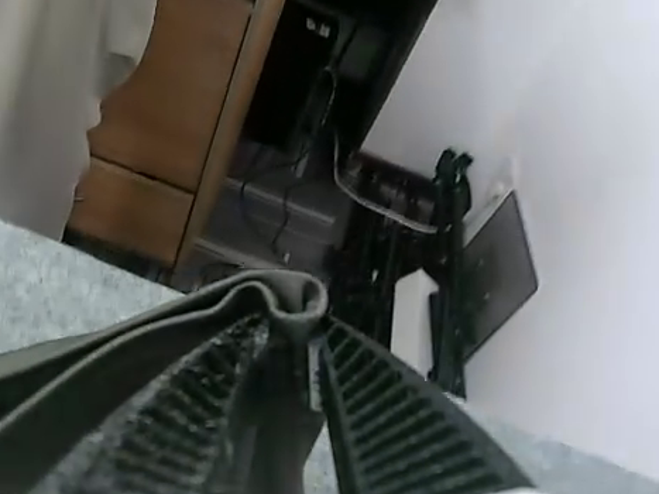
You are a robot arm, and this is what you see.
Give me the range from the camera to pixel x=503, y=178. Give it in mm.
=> About 1164 mm from the camera.
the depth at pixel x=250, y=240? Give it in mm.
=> That's 1383 mm.
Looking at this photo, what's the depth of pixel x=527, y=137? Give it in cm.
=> 111.8 cm, roughly.
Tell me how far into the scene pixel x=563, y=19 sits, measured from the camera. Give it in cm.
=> 108.8 cm or so.
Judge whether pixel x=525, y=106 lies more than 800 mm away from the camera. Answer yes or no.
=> Yes.
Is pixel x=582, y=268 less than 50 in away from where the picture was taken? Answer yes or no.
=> Yes.
